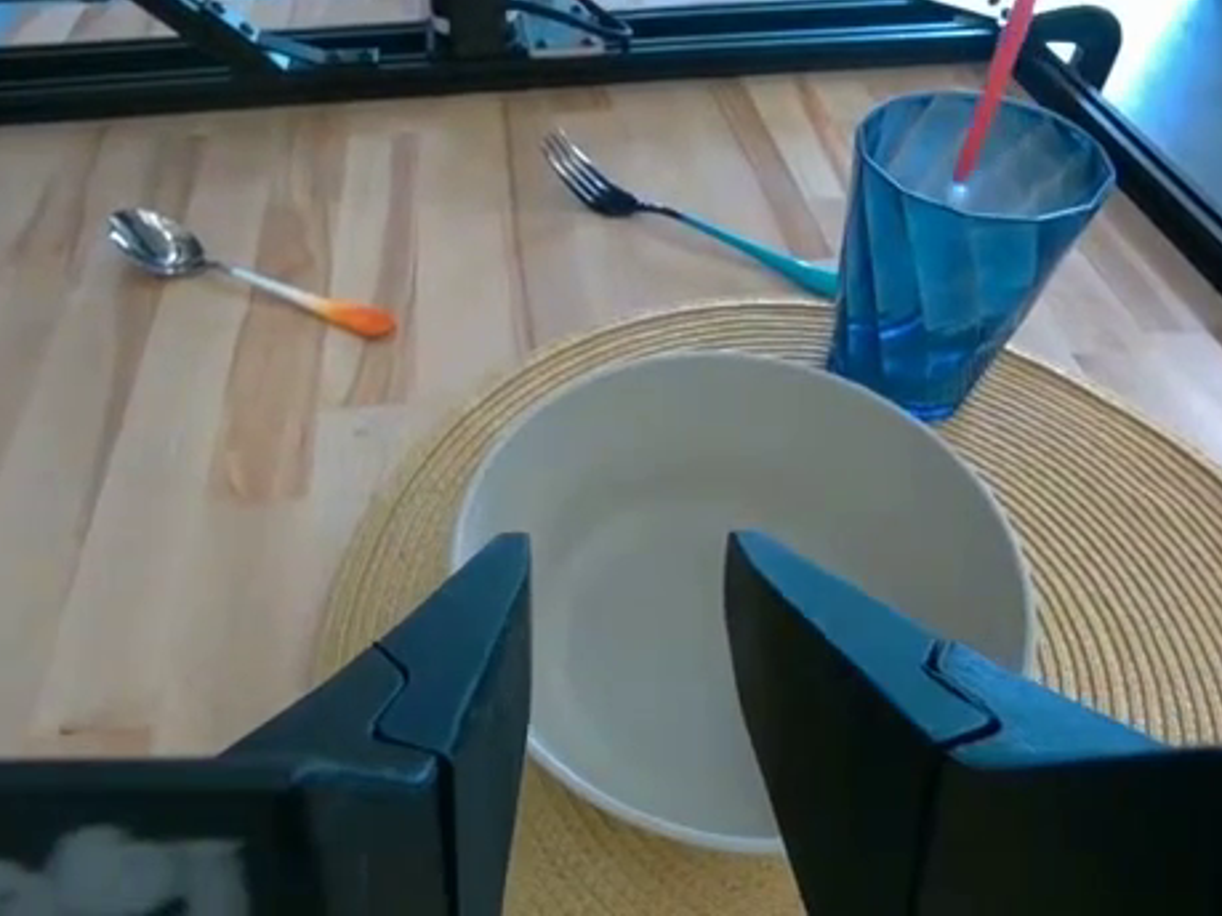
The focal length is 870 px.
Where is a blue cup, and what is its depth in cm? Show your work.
Position in the image: (951, 246)
Endpoints: (856, 184), (1031, 300)
Apparent size = sqrt((1031 - 856)**2 + (300 - 184)**2) = 210 px
Physical size ~ 7.6 cm
Depth = focal length * physical size / apparent size = 870 * 7.6 / 210 = 31.5 cm
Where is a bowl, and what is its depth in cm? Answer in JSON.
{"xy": [685, 448], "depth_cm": 32.7}
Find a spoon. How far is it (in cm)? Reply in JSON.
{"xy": [153, 238], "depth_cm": 44.5}
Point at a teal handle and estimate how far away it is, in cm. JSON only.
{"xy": [815, 278], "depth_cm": 43.5}
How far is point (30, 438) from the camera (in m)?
0.378
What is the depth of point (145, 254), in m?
0.443
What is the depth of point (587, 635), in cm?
30.6
